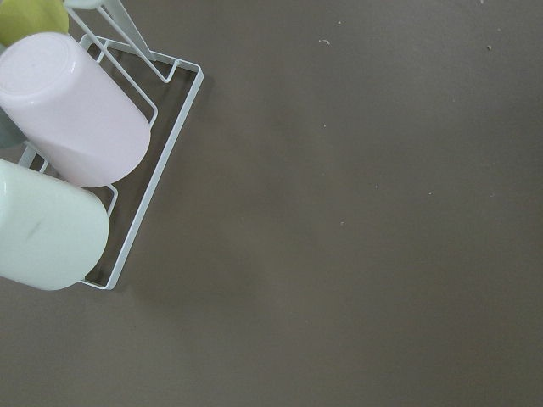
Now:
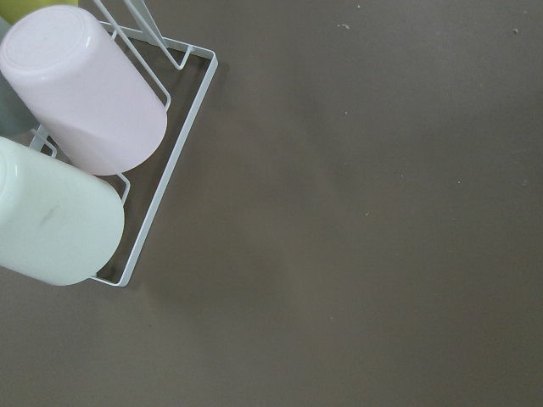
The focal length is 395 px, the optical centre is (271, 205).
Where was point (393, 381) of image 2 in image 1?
[363, 381]
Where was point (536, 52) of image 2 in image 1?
[508, 69]
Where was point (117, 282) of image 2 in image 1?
[104, 286]
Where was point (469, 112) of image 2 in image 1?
[442, 126]
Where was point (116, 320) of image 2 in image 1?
[104, 321]
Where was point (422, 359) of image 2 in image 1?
[391, 361]
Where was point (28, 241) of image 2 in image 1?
[16, 252]
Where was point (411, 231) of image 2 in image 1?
[383, 240]
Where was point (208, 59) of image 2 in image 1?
[194, 72]
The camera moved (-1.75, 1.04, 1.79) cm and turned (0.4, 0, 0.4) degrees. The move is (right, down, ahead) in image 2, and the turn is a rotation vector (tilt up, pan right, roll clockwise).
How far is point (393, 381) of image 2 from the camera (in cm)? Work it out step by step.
Same point in image 1: (363, 381)
Lens distortion: small
Corrected for the turn = (363, 381) rotated by (-0.4, 0, -0.4) degrees = (365, 384)
Parallax in x = 365 − 393 = -28 px
Pixels from centre = 365 − 271 = 94 px
Depth = (focal length × move right − pixels from centre × move ahead) / parallax = (395 × (-1.75) − 94 × 1.79) / (-28) = (-691.25 − 168.26) / (-28) = -859.51 / (-28) = 30.7 cm
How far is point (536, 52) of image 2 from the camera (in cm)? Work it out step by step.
Same point in image 1: (508, 69)
Lens distortion: small
Corrected for the turn = (508, 69) rotated by (-0.4, 0, -0.4) degrees = (506, 70)
Parallax in x = 506 − 536 = -30 px
Pixels from centre = 506 − 271 = 235 px
Depth = (focal length × move right − pixels from centre × move ahead) / parallax = (395 × (-1.75) − 235 × 1.79) / (-30) = (-691.25 − 420.65) / (-30) = -1111.9 / (-30) = 37.1 cm
